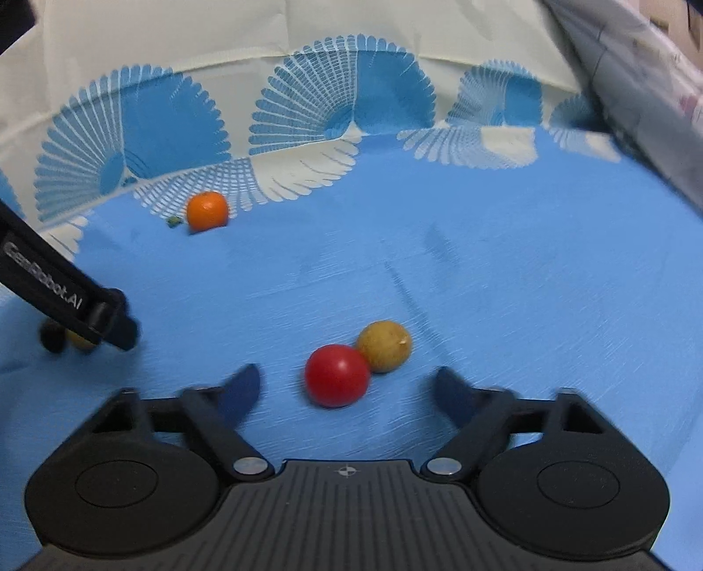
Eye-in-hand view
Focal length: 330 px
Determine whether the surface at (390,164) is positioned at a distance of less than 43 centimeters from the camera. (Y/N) Y
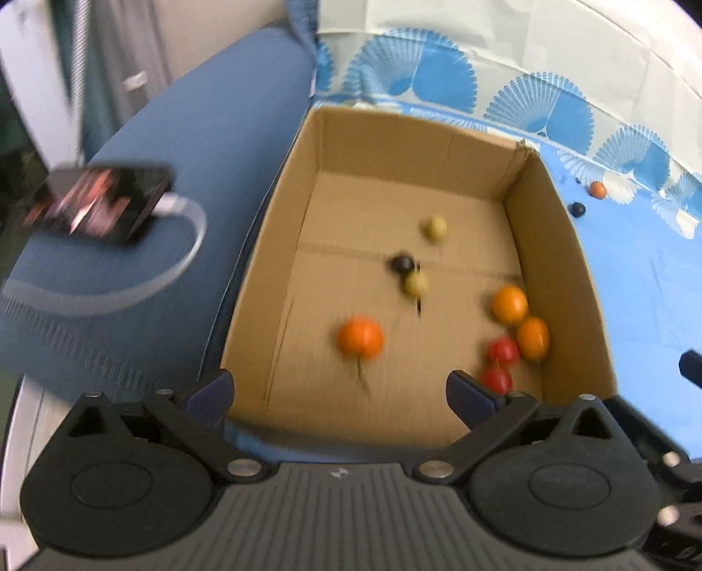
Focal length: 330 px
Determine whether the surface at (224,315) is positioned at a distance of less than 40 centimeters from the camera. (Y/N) Y
